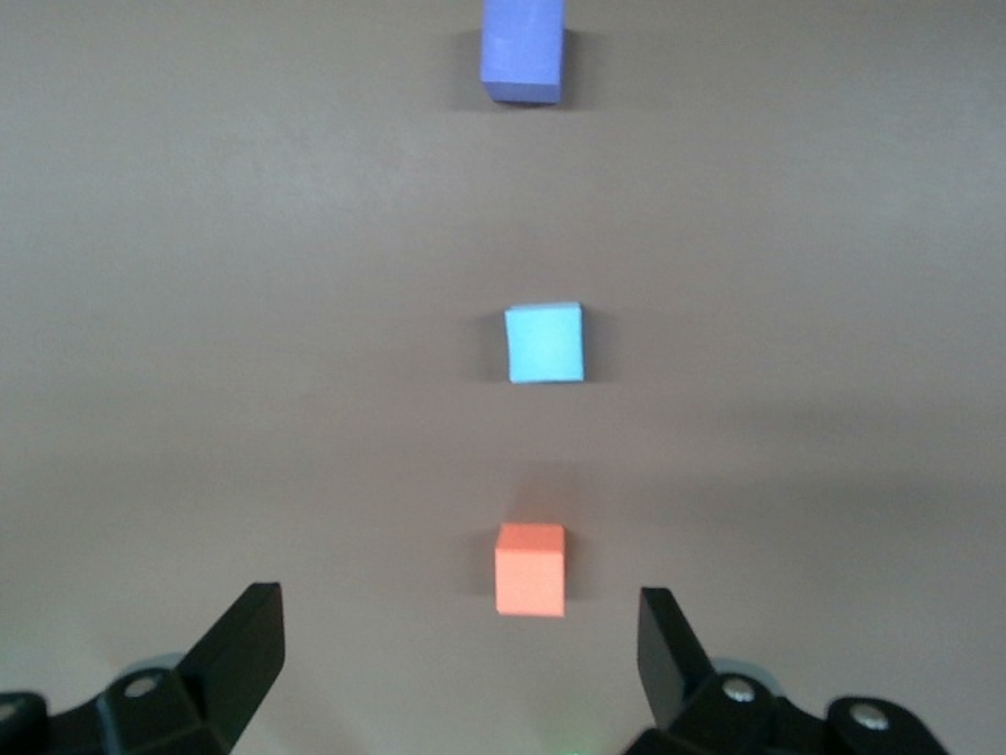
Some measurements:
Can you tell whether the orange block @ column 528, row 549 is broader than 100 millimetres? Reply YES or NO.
NO
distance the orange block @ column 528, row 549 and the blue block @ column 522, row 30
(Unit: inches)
17.0 inches
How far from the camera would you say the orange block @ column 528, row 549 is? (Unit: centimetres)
55.5 centimetres
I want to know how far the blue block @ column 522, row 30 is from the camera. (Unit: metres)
0.461 metres
